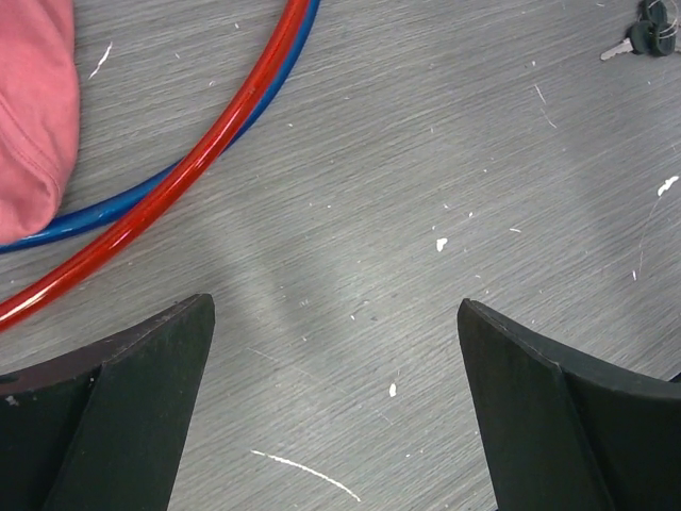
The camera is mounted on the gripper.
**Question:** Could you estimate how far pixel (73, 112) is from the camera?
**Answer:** 22.1 cm

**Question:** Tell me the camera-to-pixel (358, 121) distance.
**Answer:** 28.4 cm

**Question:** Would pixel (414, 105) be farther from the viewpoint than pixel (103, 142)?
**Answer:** Yes

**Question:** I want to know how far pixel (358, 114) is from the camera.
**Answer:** 28.4 cm

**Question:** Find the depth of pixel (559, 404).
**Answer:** 8.1 cm

